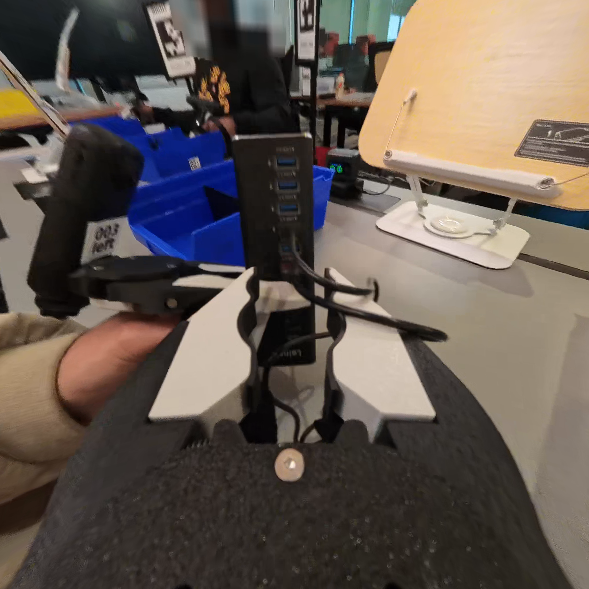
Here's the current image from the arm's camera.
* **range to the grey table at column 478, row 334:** 286 mm
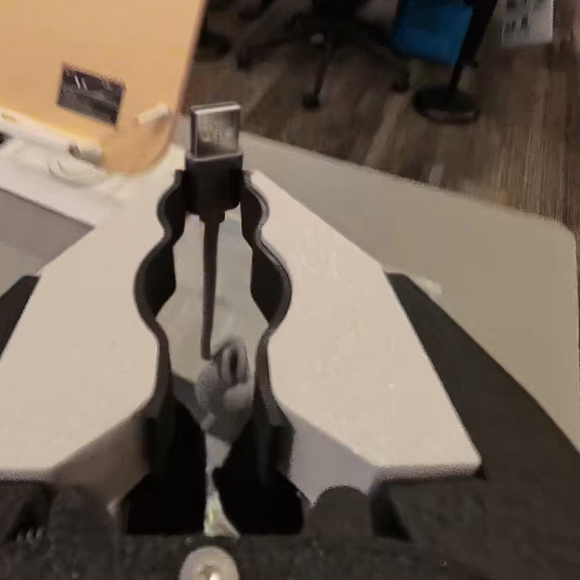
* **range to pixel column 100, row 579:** 51 mm
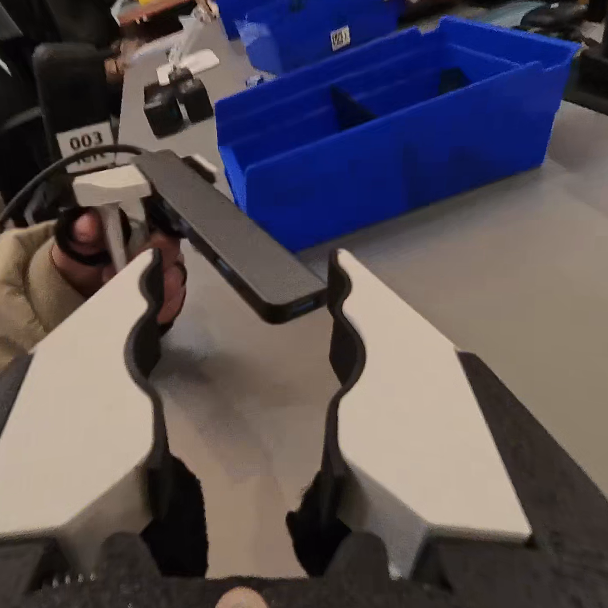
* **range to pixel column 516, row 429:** 81 mm
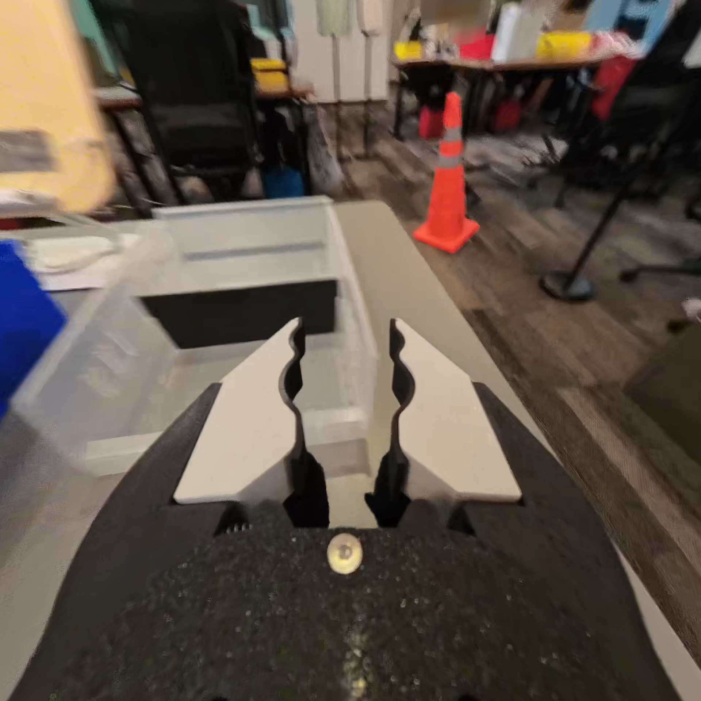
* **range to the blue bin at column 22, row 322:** 307 mm
